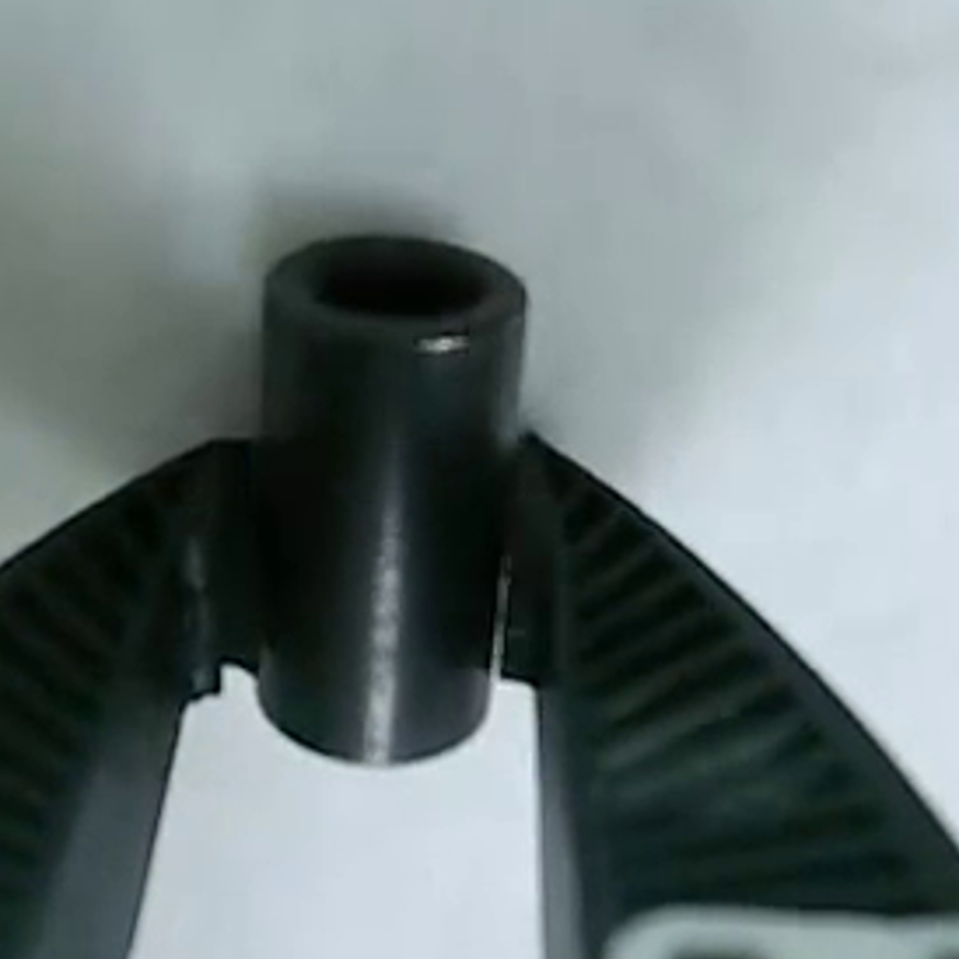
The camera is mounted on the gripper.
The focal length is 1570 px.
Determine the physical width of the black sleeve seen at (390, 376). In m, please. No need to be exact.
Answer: About 0.02 m, judging by the image.
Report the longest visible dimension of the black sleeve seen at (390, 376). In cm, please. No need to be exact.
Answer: Roughly 4 cm.
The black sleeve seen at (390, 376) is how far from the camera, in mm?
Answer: Somewhere near 118 mm.
